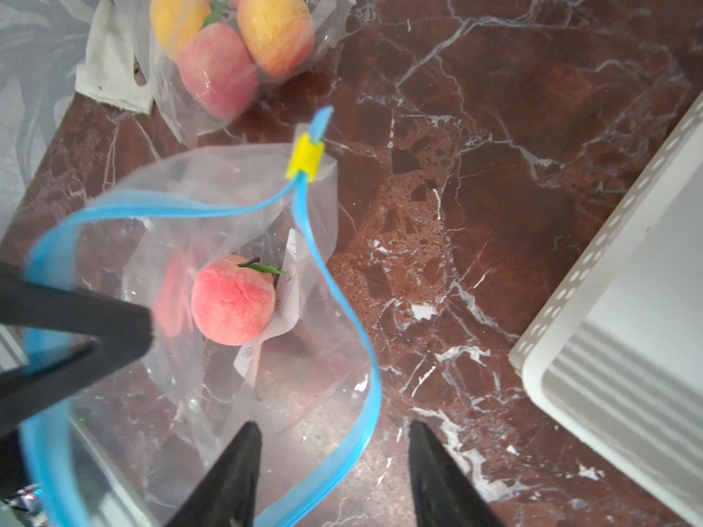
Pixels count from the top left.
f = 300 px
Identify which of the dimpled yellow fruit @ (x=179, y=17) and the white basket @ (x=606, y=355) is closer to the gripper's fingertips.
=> The white basket
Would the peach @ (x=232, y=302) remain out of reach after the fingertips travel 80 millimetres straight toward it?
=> Yep
